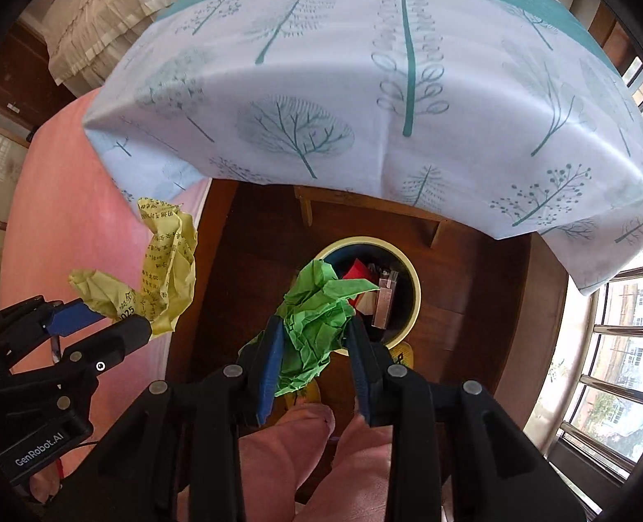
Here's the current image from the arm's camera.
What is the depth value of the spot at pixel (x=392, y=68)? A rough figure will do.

10 cm

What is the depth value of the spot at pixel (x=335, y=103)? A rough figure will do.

13 cm

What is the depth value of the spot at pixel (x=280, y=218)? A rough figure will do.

77 cm

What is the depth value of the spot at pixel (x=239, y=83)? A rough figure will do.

12 cm

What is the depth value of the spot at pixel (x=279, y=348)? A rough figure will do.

9 cm

